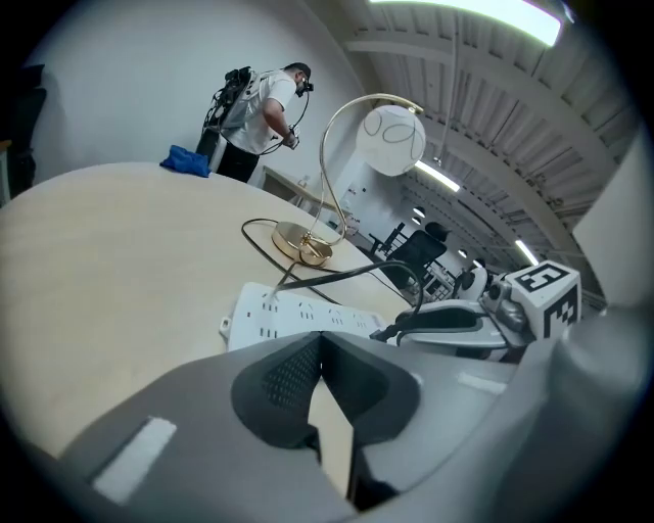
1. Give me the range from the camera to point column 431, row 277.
approx. 294.0 centimetres
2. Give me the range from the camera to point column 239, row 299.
approx. 12.9 centimetres
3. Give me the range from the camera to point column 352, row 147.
approx. 229.9 centimetres
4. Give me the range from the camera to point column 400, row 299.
approx. 44.0 centimetres
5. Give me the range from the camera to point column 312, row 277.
approx. 28.2 centimetres
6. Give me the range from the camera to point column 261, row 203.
approx. 46.1 centimetres
